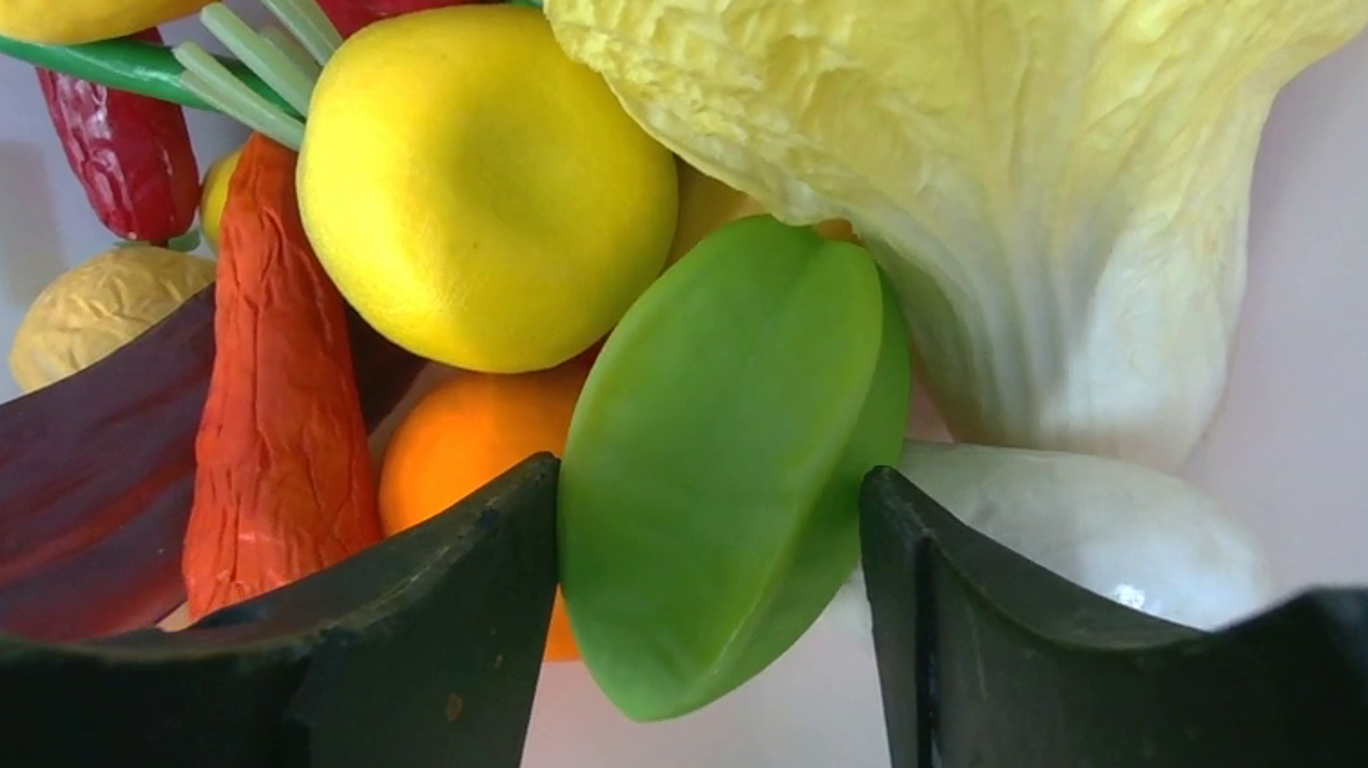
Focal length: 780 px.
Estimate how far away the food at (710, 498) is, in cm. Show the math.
True size ≈ 8.8 cm
Edge pixels: (627, 713), (814, 232)
Size in the image = √((814 − 627)² + (713 − 232)²) = 516 px
Distance from the camera = focal length × true size / size in the image = 780 × 8.8 / 516 = 13.3 cm
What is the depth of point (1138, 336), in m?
0.139
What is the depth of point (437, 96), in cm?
13.6
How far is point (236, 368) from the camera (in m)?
0.166
